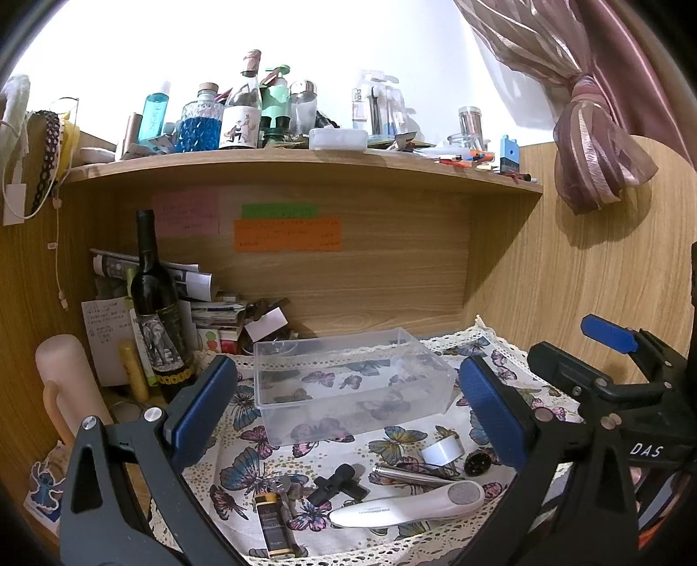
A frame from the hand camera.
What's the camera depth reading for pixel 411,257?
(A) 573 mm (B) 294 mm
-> (A) 573 mm
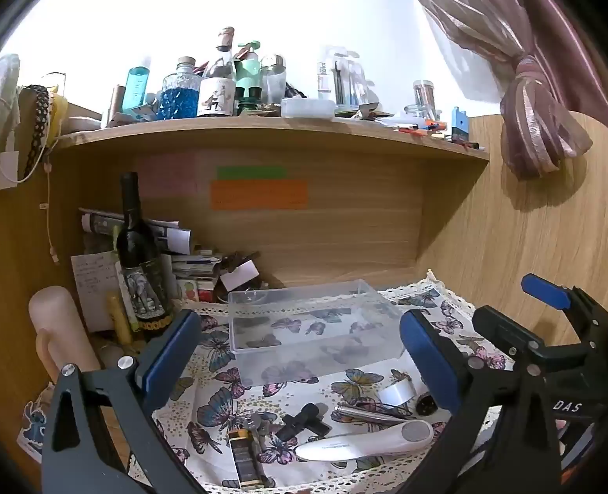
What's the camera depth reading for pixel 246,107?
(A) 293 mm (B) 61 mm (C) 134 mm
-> (A) 293 mm
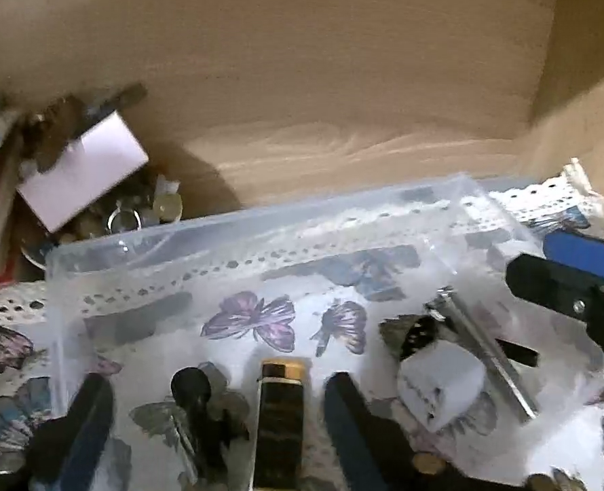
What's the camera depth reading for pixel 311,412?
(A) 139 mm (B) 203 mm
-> (B) 203 mm
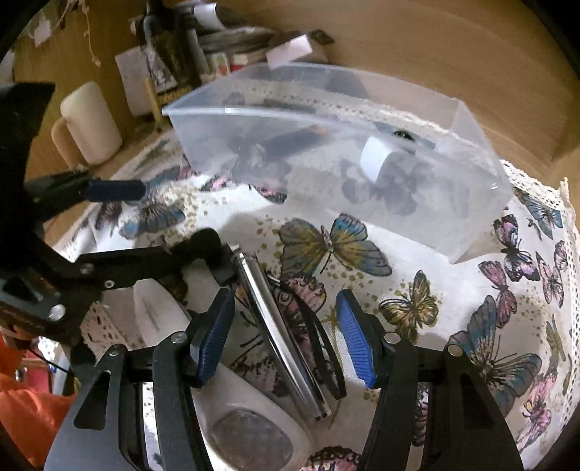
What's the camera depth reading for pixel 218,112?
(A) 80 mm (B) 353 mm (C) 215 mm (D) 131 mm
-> (D) 131 mm
